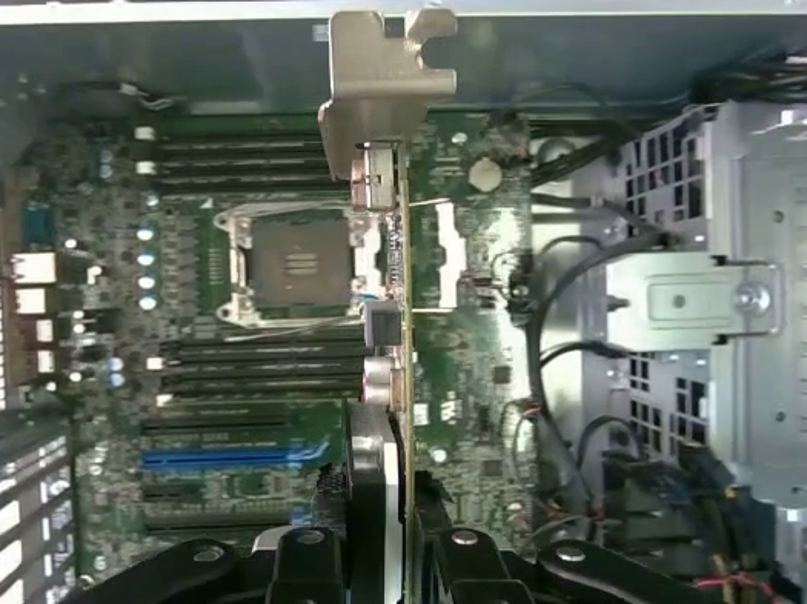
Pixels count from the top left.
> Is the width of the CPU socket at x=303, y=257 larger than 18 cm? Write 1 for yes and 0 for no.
0
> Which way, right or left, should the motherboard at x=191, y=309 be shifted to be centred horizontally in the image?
Right.
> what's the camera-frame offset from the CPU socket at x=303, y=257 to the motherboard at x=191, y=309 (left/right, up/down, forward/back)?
Left 6.7 cm, down 3.2 cm, back 0.4 cm.
